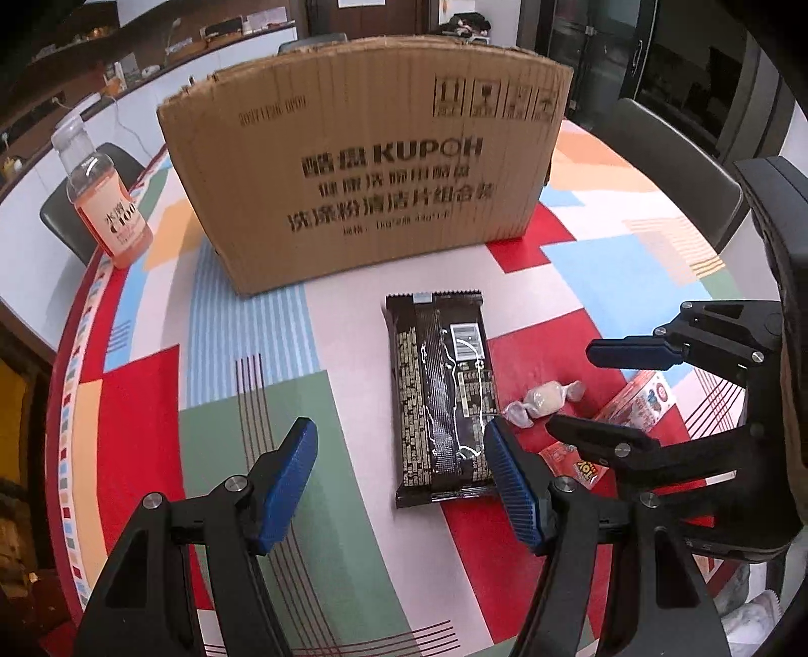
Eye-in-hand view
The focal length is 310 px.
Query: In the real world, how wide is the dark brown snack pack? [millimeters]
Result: About 55mm
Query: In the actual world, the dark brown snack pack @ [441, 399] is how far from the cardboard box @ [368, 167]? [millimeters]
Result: About 130mm
